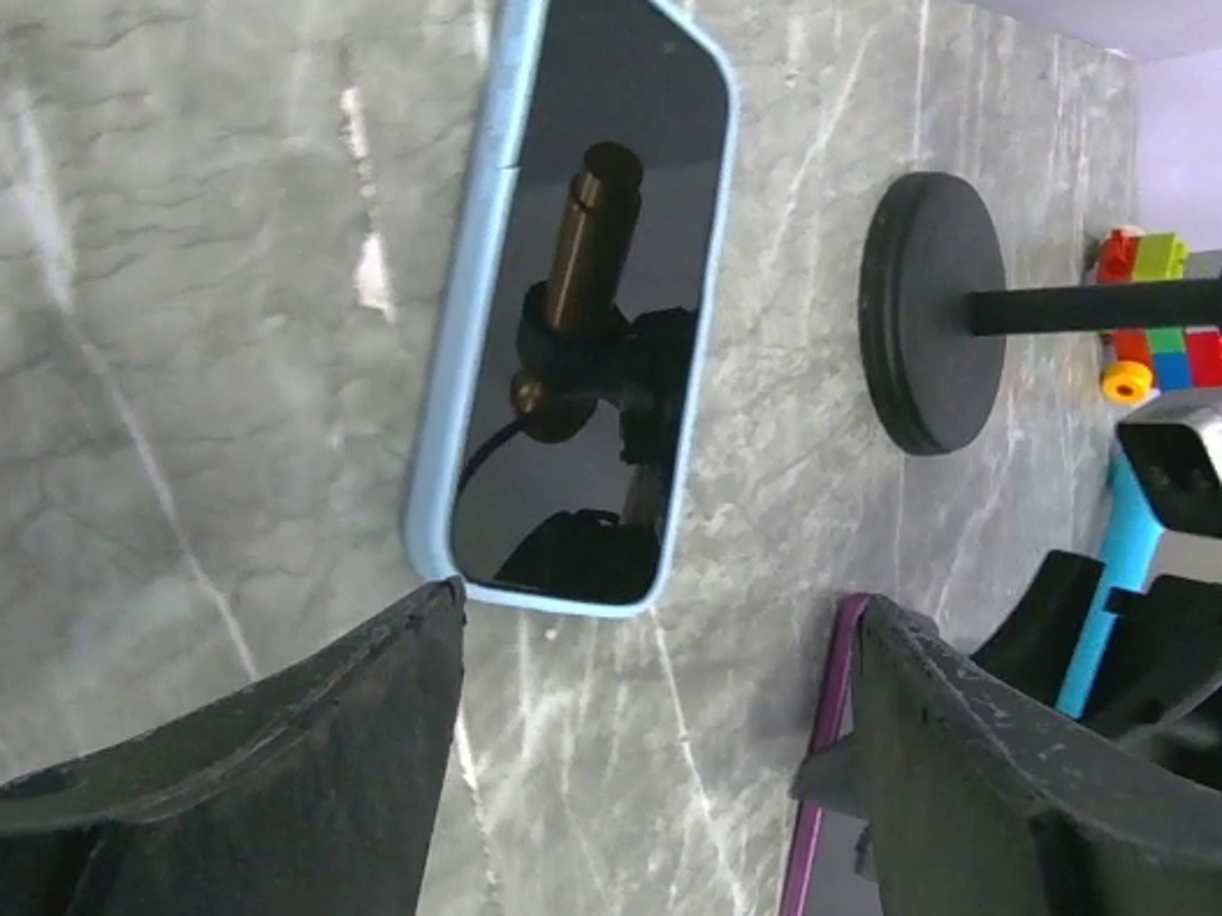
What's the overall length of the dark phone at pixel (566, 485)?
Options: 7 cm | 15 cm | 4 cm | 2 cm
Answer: 15 cm
